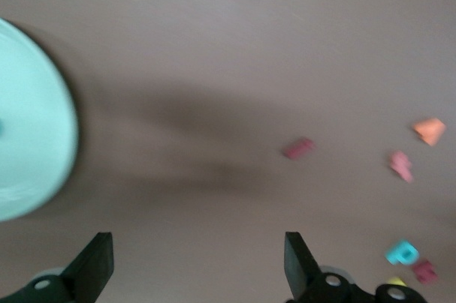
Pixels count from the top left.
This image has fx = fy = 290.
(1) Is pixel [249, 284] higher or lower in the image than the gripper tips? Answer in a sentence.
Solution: In the image, pixel [249, 284] appears lower than the gripper tips.
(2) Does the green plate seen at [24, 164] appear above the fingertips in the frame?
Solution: Yes.
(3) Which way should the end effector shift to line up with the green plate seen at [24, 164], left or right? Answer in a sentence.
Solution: To center on the green plate seen at [24, 164], the arm must translate left.
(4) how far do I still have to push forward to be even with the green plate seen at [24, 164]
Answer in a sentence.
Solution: The remaining forward travel before the fingers are even with the green plate seen at [24, 164] is 4.7 in.
